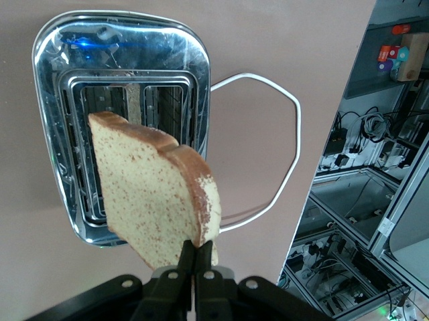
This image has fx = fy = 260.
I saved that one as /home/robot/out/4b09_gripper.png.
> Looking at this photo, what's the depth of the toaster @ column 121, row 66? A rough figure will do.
approx. 22 centimeters
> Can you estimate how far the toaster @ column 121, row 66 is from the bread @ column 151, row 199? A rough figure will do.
approx. 12 centimeters
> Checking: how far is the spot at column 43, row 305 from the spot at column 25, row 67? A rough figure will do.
approx. 47 centimeters
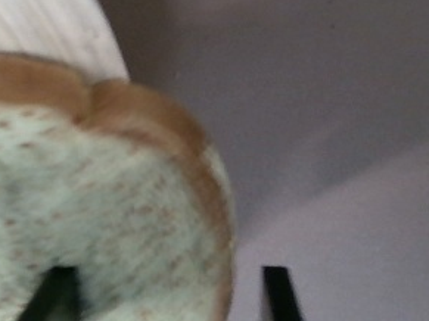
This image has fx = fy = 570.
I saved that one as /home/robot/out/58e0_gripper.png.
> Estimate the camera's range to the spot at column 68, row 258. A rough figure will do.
approx. 15 centimeters
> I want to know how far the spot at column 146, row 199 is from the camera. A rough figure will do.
approx. 14 centimeters
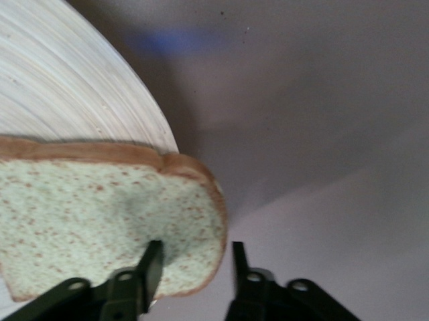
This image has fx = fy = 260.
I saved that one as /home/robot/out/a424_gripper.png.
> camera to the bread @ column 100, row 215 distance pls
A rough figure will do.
approx. 14 centimeters
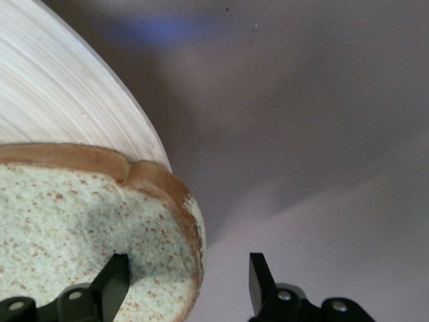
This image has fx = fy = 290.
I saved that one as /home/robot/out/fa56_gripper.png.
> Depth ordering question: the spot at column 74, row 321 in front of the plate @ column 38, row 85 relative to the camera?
yes
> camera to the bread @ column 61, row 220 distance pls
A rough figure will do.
approx. 13 centimeters
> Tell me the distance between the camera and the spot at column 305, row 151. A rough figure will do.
approx. 18 centimeters
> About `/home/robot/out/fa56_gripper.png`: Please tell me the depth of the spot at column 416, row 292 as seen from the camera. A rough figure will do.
approx. 26 centimeters
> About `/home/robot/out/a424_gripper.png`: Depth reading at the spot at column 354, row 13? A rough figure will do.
approx. 15 centimeters
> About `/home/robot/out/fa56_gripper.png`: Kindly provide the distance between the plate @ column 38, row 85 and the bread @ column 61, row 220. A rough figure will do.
approx. 6 centimeters
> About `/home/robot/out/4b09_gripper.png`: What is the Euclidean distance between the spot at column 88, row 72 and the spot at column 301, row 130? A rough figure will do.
approx. 48 centimeters
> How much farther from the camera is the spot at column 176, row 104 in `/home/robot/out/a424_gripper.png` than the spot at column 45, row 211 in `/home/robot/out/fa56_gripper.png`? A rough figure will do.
3 centimeters
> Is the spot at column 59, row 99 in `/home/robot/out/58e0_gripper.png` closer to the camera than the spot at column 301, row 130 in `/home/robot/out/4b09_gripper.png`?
yes
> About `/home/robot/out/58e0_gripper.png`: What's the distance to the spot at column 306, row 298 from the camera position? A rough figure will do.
approx. 23 centimeters
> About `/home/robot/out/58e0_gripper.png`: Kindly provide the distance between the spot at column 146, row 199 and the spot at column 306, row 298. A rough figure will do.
approx. 12 centimeters
